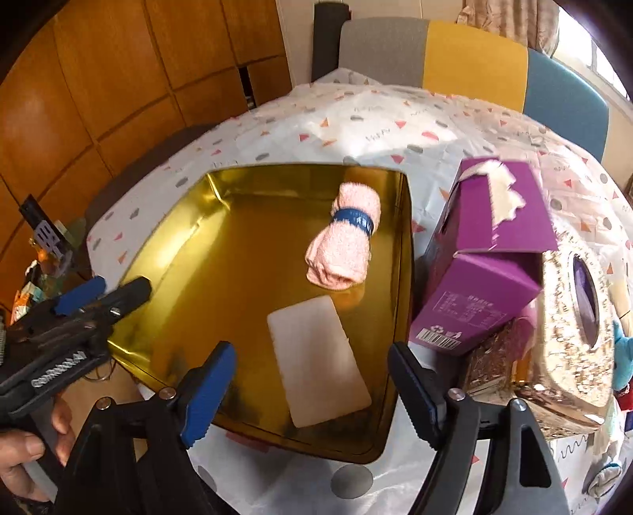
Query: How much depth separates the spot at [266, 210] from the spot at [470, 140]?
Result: 10.5 cm
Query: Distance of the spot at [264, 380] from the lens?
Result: 18.6 cm
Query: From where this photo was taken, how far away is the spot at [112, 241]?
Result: 35.5 cm
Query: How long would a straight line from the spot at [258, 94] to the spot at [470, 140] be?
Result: 111.3 cm
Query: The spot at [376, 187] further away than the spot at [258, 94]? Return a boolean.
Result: false
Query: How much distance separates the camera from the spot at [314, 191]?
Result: 30.2 cm
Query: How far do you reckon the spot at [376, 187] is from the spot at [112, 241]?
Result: 47.5 cm
